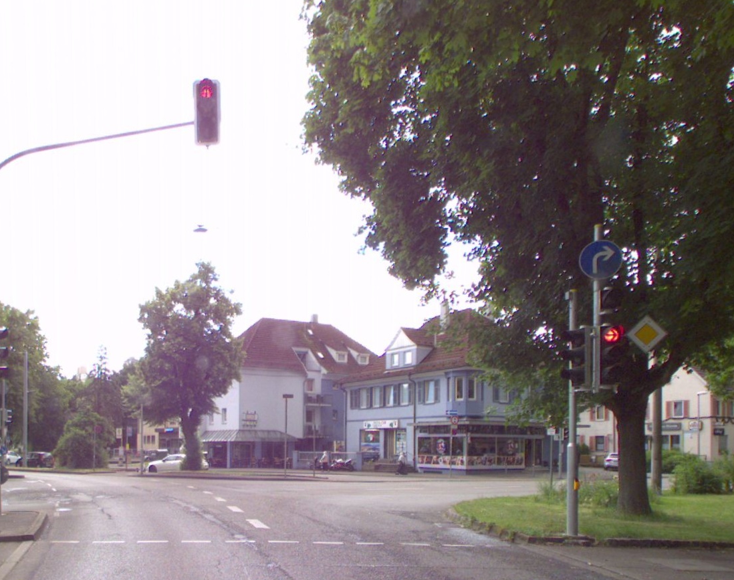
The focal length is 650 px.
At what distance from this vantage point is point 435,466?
4617cm

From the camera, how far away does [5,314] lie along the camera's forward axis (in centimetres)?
6640

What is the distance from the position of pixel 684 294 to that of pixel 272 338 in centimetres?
5012

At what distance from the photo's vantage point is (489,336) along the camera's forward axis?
15.4 meters

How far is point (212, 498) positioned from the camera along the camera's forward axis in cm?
1771

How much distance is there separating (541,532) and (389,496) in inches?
457

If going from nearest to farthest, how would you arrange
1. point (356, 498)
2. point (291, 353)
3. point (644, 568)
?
1. point (644, 568)
2. point (356, 498)
3. point (291, 353)

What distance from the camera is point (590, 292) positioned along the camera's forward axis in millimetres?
14355

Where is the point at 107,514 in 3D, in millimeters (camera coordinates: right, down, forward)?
(-5632, 4711, 12853)

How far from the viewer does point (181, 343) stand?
106 feet

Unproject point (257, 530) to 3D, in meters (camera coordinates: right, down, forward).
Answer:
(-1.89, 4.09, 10.80)

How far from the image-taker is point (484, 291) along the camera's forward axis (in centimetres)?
1810

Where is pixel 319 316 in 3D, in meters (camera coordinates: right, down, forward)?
(-5.21, 2.51, 68.57)

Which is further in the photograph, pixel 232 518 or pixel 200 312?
pixel 200 312

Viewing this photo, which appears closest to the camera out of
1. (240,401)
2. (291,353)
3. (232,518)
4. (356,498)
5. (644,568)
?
(644,568)

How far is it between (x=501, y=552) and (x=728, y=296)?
24.3ft

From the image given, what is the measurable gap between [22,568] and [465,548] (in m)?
6.53

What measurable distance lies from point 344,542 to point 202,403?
29013 millimetres

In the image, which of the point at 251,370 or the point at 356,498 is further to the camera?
the point at 251,370

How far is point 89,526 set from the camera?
35.2 ft

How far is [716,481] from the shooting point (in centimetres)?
2850

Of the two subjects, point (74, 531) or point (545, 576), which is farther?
point (74, 531)

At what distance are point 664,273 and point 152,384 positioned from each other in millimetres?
25773
